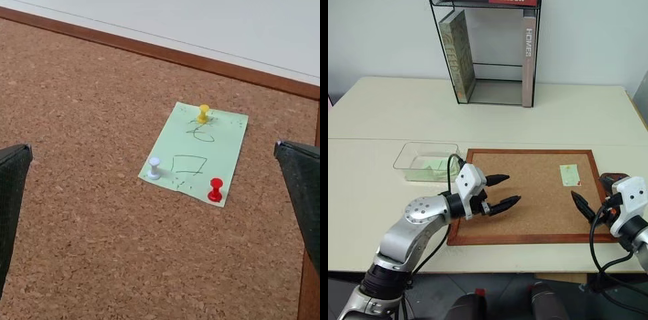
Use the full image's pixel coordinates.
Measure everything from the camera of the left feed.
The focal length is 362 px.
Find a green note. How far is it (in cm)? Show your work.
Location: (195, 151)
Opposite edges: (159, 136), (236, 162)
Size in the image = √((236 - 159)² + (162 - 136)²) = 81 px
Physical size ≈ 5.0 cm
Distance = focal length · physical size / size in the image = 362 · 5.0 / 81 = 22.3 cm
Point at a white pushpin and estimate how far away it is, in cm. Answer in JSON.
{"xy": [153, 168], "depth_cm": 20.5}
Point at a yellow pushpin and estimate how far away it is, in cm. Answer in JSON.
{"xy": [203, 112], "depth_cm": 24.1}
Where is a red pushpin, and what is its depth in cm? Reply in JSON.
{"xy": [214, 189], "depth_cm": 19.2}
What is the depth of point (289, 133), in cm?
23.9
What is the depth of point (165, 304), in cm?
15.6
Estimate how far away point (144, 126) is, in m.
0.241
